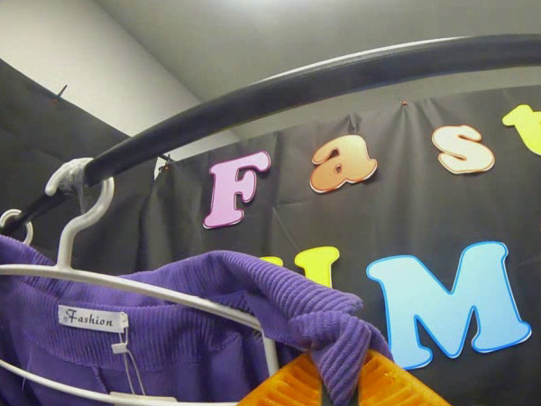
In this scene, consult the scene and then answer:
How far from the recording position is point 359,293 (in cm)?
63.7

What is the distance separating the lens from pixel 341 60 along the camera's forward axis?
0.329 ft

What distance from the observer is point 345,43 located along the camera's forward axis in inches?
76.63

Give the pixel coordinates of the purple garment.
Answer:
(184,328)

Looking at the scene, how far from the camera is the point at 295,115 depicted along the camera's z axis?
9.064 ft

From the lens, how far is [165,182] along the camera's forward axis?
1.33 meters

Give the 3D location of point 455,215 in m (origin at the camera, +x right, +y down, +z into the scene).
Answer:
(0.464, 0.034, 0.622)

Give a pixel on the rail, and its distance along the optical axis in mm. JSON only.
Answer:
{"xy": [392, 63], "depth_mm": 93}

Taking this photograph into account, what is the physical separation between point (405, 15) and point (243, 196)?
1.95 meters

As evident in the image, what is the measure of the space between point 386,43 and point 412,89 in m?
0.55

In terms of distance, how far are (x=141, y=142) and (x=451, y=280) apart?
64.9 centimetres

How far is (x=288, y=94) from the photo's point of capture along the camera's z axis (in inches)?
4.36

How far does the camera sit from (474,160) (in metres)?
0.69

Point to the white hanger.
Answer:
(67, 275)

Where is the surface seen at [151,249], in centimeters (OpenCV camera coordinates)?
(-49.0, 20.2, 108.4)

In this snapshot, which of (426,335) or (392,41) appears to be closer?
(426,335)

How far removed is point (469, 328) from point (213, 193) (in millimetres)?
1015

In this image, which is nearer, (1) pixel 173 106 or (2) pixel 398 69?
(2) pixel 398 69

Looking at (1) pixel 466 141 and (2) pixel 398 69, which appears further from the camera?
(1) pixel 466 141

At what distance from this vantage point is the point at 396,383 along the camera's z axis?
0.09 meters
